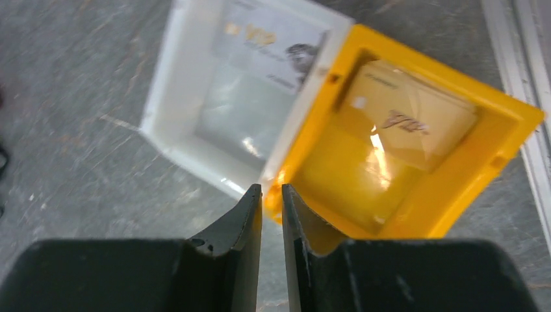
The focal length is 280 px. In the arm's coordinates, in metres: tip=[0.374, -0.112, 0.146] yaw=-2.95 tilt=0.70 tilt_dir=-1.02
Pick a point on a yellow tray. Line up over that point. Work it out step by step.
Yellow tray: at (484, 184)
Where the gripper would land: (294, 163)
Offset right in the picture ≈ 0.119 m
Offset up in the picture ≈ -0.006 m
Picture right, in the arm's axes = (cos(yaw), sin(yaw)) = (cos(-2.95), sin(-2.95)) = (-0.982, -0.190)
Picture up, in the arm's axes = (-sin(yaw), cos(yaw)) = (0.190, -0.982)
Move = offset right × picture right + offset up × picture up = 0.119 × (-0.982, -0.190) + (-0.006) × (0.190, -0.982) = (-0.118, -0.017) m
Target = tip + move = (0.374, -0.112) + (-0.118, -0.017) = (0.256, -0.129) m
Length of the move = √((-0.118)² + (-0.017)²) = 0.119 m
Lined up already (within 0.02 m)? 0.119 ≥ 0.02, so no
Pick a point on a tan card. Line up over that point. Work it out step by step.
Tan card: at (409, 120)
Where the gripper would land: (294, 163)
Offset right in the picture ≈ 0.078 m
Offset up in the picture ≈ 0.029 m
Picture right, in the arm's axes = (cos(yaw), sin(yaw)) = (cos(-2.95), sin(-2.95)) = (-0.982, -0.190)
Picture up, in the arm's axes = (-sin(yaw), cos(yaw)) = (0.190, -0.982)
Move = offset right × picture right + offset up × picture up = 0.078 × (-0.982, -0.190) + 0.029 × (0.190, -0.982) = (-0.071, -0.043) m
Target = tip + move = (0.374, -0.112) + (-0.071, -0.043) = (0.303, -0.155) m
Length of the move = √((-0.071)² + (-0.043)²) = 0.083 m
Lined up already (within 0.02 m)? 0.083 ≥ 0.02, so no
